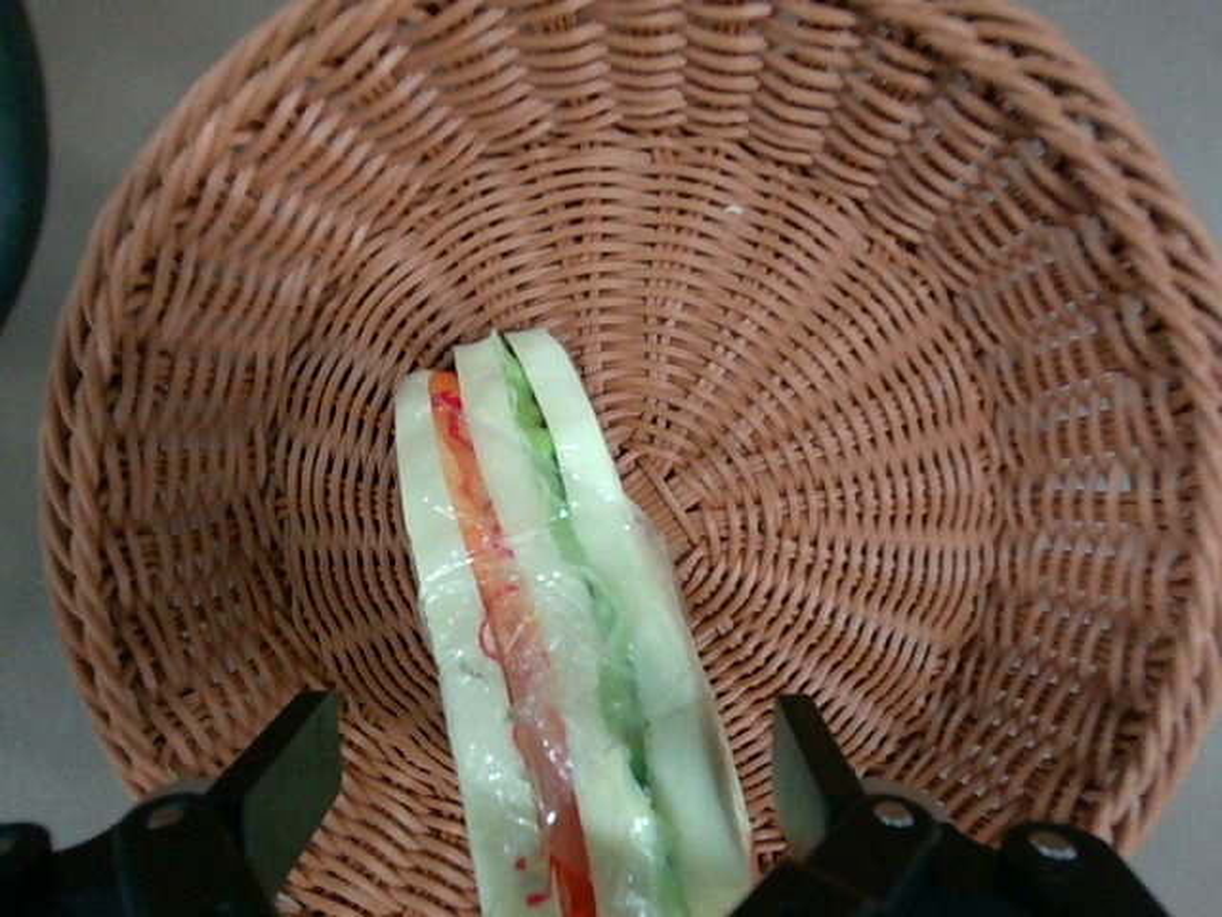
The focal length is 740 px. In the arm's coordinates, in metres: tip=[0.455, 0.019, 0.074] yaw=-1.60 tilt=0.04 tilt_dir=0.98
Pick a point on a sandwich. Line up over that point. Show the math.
Sandwich: at (556, 658)
Going straight down, the gripper lands at: (561, 705)
Gap right in the image ≈ 0.002 m
Gap up in the image ≈ 0.017 m
Image right, in the arm's axes = (cos(yaw), sin(yaw)) = (cos(-1.60), sin(-1.60)) = (-0.029, -1.000)
Image up, in the arm's axes = (-sin(yaw), cos(yaw)) = (1.000, -0.029)
Move = gap right * image right + gap up * image up = 0.002 * (-0.029, -1.000) + 0.017 * (1.000, -0.029) = (0.017, -0.002) m
Target = tip + move = (0.455, 0.019) + (0.017, -0.002) = (0.472, 0.017) m
Distance to move = sqrt(0.017^2 + (-0.002)^2) = 0.017 m
Already lined up (within 0.02 m)? 0.017 < 0.02, so yes
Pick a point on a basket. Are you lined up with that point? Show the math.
Basket: at (915, 346)
Going straight down, the gripper lands at: (561, 705)
Gap right in the image ≈ 0.096 m
Gap up in the image ≈ 0.078 m
Image right, in the arm's axes = (cos(yaw), sin(yaw)) = (cos(-1.60), sin(-1.60)) = (-0.029, -1.000)
Image up, in the arm's axes = (-sin(yaw), cos(yaw)) = (1.000, -0.029)
Move = gap right * image right + gap up * image up = 0.096 * (-0.029, -1.000) + 0.078 * (1.000, -0.029) = (0.075, -0.098) m
Target = tip + move = (0.455, 0.019) + (0.075, -0.098) = (0.530, -0.079) m
Distance to move = sqrt(0.075^2 + (-0.098)^2) = 0.123 m
Lined up (within 0.02 m)? 0.123 >= 0.02, so no
